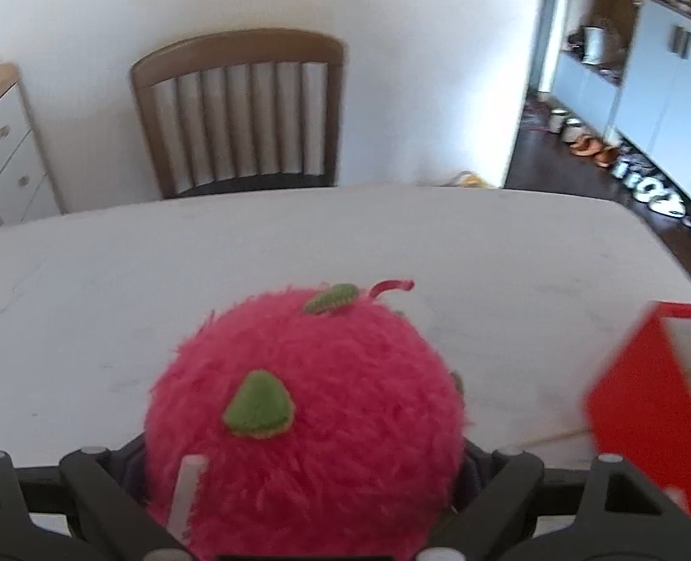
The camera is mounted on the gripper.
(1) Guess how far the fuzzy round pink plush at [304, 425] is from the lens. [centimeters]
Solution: 8.9cm
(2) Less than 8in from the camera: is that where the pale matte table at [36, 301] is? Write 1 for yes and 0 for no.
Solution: 0
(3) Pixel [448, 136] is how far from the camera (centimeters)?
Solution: 123.2cm
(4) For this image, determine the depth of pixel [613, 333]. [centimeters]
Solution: 36.8cm
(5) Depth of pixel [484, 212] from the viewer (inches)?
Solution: 18.7in
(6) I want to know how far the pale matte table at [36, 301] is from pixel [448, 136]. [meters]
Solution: 1.123m
